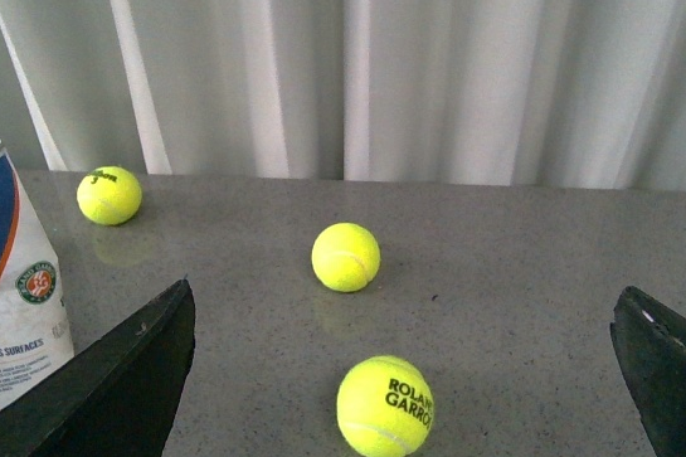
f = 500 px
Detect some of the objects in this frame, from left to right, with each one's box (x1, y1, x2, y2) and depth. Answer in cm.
- yellow tennis ball: [77, 166, 142, 225]; 57.5 cm
- yellow tennis ball: [311, 223, 380, 292]; 47.8 cm

